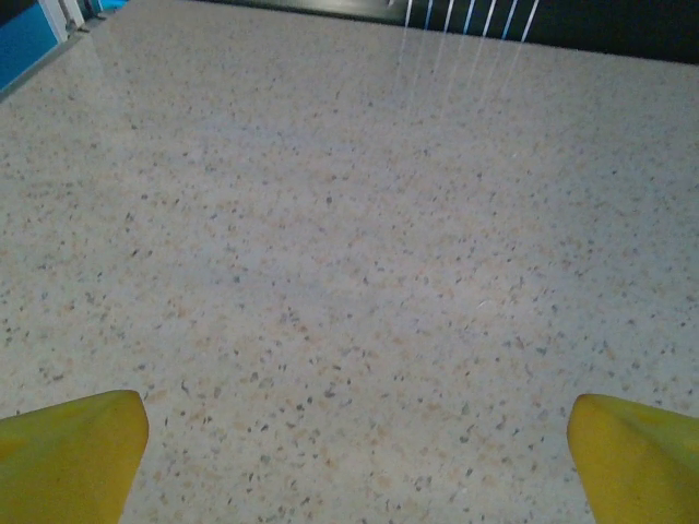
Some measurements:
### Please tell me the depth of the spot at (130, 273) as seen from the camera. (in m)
About 0.195 metres

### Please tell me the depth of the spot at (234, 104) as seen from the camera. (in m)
About 0.290 metres

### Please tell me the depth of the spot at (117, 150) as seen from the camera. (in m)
About 0.251 metres

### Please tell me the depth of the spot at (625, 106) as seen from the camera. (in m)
About 0.327 metres

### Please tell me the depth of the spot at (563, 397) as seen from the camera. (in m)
About 0.171 metres

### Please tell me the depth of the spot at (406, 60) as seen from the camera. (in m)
About 0.349 metres

